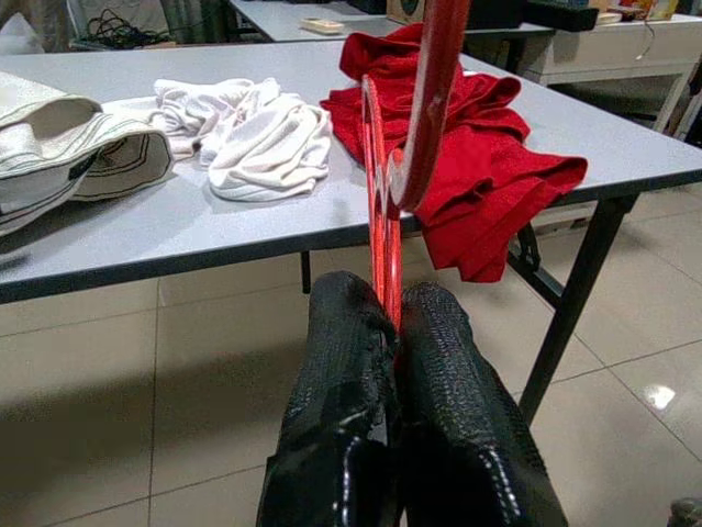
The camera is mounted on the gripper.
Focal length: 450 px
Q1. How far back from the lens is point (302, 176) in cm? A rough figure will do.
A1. 38 cm.

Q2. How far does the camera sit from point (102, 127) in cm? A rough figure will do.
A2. 34 cm.

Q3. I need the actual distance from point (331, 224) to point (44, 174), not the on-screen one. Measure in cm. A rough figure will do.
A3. 20 cm.

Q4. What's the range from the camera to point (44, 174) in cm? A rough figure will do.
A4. 30 cm.

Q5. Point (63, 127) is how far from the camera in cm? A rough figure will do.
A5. 36 cm.

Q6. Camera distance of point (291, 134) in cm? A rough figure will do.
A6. 40 cm.

